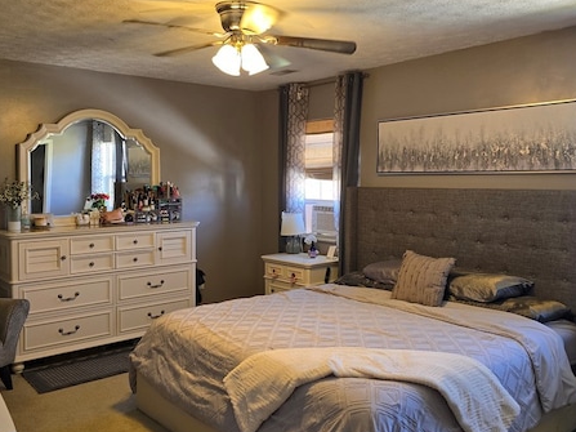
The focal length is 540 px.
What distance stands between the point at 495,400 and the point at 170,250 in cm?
338

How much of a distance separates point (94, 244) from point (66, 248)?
0.77 ft

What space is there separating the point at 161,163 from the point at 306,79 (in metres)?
1.67

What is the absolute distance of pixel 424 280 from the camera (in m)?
3.69

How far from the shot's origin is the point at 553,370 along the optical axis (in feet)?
9.48

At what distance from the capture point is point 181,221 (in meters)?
5.44

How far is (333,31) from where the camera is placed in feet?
11.8

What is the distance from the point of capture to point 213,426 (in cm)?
280

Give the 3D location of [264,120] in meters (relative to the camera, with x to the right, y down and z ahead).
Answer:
(-0.26, -1.09, 6.18)

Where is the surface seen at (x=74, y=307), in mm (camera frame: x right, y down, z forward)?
(-1761, 750, 4579)

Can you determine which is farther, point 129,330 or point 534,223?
point 129,330

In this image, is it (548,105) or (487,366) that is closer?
(487,366)

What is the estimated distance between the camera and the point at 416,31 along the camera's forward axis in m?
3.62

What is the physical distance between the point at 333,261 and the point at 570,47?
2.60 metres

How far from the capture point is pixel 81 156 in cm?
497

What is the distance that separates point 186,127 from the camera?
222 inches

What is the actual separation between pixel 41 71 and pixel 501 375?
4272 mm

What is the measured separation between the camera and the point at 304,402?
2317 mm

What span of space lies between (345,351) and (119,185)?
10.7 ft

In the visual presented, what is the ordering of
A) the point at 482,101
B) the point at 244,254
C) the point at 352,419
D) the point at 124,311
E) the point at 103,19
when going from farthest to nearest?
the point at 244,254 → the point at 124,311 → the point at 482,101 → the point at 103,19 → the point at 352,419

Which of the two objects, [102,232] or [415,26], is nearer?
[415,26]

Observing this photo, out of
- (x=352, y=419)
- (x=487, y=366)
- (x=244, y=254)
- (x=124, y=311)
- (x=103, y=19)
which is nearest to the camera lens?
(x=352, y=419)

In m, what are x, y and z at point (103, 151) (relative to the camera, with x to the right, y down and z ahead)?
(-1.71, -0.60, 5.07)
